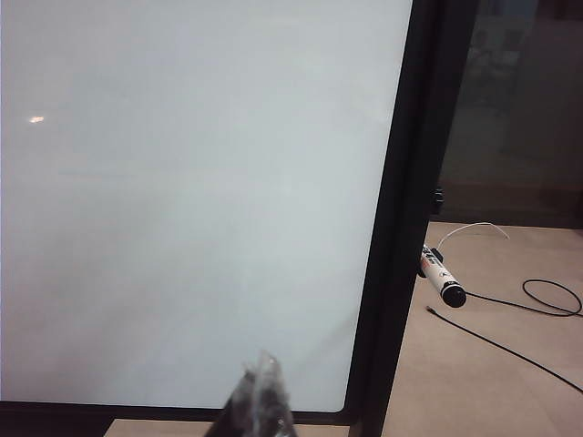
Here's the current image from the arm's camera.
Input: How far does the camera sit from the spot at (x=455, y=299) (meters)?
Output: 0.278m
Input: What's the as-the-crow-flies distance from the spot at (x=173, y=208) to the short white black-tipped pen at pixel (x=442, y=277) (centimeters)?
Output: 19.9cm
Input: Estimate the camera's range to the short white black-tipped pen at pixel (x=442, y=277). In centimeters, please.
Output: 29.1cm
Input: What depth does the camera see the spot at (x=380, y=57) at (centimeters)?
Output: 27.0cm
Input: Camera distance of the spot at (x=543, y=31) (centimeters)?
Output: 208.5cm
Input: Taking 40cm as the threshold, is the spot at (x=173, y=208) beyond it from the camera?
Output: nope
